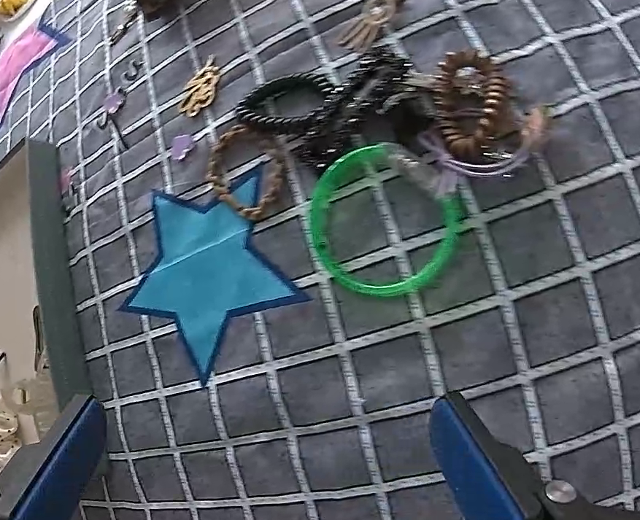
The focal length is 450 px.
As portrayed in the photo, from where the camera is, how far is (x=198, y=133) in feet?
0.94

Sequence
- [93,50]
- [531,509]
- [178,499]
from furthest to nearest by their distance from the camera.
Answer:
[93,50], [178,499], [531,509]

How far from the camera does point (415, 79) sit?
224 millimetres

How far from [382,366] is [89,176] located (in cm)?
27.1

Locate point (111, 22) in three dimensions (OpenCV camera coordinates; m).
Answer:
(-0.191, -0.230, 0.351)

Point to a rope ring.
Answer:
[244,168]

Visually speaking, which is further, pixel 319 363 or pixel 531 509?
pixel 319 363

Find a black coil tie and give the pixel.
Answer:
(286, 106)

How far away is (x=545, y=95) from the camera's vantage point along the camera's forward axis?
0.672ft

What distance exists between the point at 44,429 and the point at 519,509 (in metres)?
0.38

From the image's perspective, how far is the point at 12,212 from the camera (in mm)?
365

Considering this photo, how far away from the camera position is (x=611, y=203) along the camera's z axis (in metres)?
0.19

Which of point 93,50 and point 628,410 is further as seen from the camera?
point 93,50

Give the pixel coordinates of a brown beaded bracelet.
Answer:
[473,92]

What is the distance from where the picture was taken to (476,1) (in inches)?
8.74

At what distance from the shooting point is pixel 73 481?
0.260ft

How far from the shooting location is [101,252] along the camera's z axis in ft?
1.01

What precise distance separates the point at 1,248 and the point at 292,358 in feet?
1.10

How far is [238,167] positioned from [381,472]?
0.20 m

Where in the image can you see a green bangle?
(384, 224)

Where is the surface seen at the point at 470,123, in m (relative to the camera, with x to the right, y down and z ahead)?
(0.077, -0.069, 0.213)
